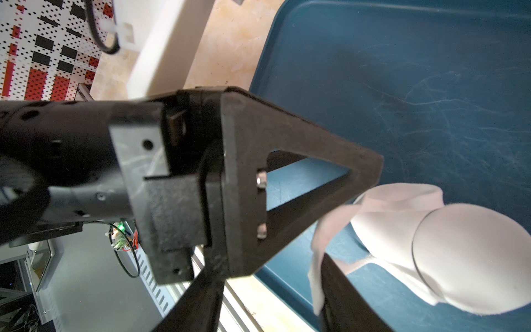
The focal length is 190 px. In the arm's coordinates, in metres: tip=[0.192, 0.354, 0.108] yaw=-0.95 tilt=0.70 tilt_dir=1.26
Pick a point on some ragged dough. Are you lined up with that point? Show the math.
Ragged dough: at (403, 198)
Spot straight below the gripper: (310, 228)
Error right in the image ≈ 0.073 m
Error up in the image ≈ 0.029 m
Image right, in the arm's axes = (cos(yaw), sin(yaw)) = (cos(-0.95), sin(-0.95)) = (0.582, -0.813)
Image up, in the arm's axes = (-sin(yaw), cos(yaw)) = (0.813, 0.582)
Move = error right * image right + error up * image up = 0.073 * (0.582, -0.813) + 0.029 * (0.813, 0.582) = (0.066, -0.042) m
Target = tip + move = (0.192, 0.354) + (0.066, -0.042) = (0.258, 0.312) m
Length of the move = sqrt(0.066^2 + (-0.042)^2) = 0.078 m
Lined up (within 0.02 m)? 0.078 >= 0.02, so no
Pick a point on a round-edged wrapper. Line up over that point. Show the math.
Round-edged wrapper: at (473, 259)
Spot straight below the gripper: (310, 228)
Error right in the image ≈ 0.111 m
Error up in the image ≈ -0.007 m
Image right, in the arm's axes = (cos(yaw), sin(yaw)) = (cos(-0.95), sin(-0.95)) = (0.582, -0.813)
Image up, in the arm's axes = (-sin(yaw), cos(yaw)) = (0.813, 0.582)
Move = error right * image right + error up * image up = 0.111 * (0.582, -0.813) + (-0.007) * (0.813, 0.582) = (0.059, -0.094) m
Target = tip + move = (0.192, 0.354) + (0.059, -0.094) = (0.251, 0.260) m
Length of the move = sqrt(0.059^2 + (-0.094)^2) = 0.111 m
Already lined up (within 0.02 m)? 0.111 >= 0.02, so no
